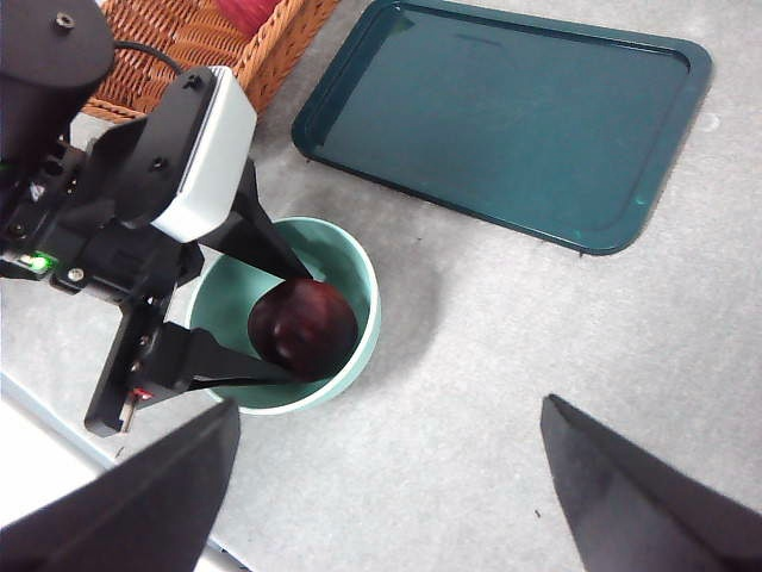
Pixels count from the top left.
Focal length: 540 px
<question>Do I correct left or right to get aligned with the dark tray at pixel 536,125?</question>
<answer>Right.</answer>
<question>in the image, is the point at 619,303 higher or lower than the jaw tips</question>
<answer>Higher.</answer>
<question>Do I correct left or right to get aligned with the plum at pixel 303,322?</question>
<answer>Left.</answer>
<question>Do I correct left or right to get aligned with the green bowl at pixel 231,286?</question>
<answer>Left.</answer>
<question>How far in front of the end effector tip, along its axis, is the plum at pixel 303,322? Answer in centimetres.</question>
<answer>About 16.6 cm.</answer>
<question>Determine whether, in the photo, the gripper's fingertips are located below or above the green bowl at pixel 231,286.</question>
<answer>Below.</answer>
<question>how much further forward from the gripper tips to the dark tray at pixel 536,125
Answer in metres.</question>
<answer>About 0.277 m.</answer>
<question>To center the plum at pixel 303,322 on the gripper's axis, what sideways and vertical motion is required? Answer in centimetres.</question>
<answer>Left by 4.9 cm; down by 5.5 cm.</answer>
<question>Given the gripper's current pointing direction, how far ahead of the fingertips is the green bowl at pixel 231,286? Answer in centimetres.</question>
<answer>About 23.1 cm.</answer>
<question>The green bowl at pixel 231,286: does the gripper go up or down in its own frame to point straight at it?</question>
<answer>Down.</answer>
